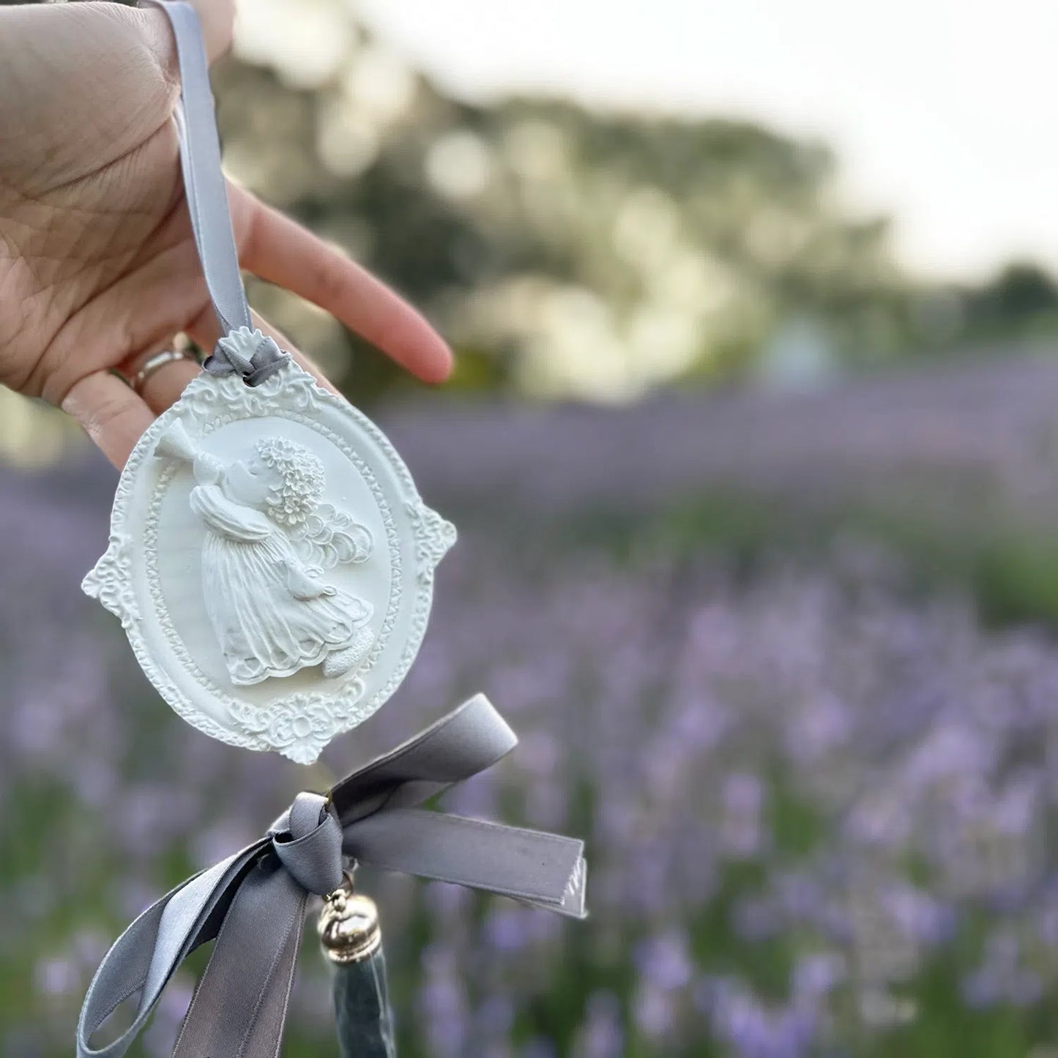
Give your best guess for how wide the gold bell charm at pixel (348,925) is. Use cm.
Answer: About 1.4 cm.
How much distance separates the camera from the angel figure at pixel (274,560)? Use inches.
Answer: About 15.3 in.
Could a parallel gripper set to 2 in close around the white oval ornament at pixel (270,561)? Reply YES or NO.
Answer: NO.
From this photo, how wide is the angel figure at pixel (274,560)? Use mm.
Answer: About 38 mm.
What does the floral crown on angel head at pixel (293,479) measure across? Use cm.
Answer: About 1.3 cm.
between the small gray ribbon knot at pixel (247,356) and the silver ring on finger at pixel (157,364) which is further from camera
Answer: The silver ring on finger.
